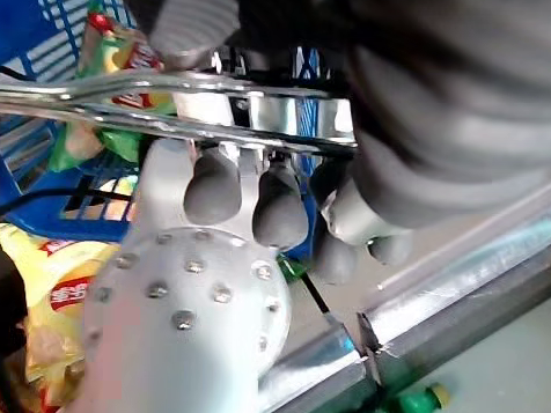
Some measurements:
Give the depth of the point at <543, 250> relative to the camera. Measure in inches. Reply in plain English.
The z-distance from the camera to the point at <543, 250> is 13 inches.
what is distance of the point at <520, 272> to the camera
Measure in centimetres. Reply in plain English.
The point at <520, 272> appears at a camera distance of 33 centimetres.
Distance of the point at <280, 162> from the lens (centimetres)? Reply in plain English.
The point at <280, 162> lies at roughly 13 centimetres from the camera.
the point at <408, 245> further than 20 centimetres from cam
No
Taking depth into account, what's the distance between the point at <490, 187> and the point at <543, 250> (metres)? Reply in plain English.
The distance of the point at <490, 187> from the point at <543, 250> is about 0.34 metres.
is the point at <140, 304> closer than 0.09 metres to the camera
No
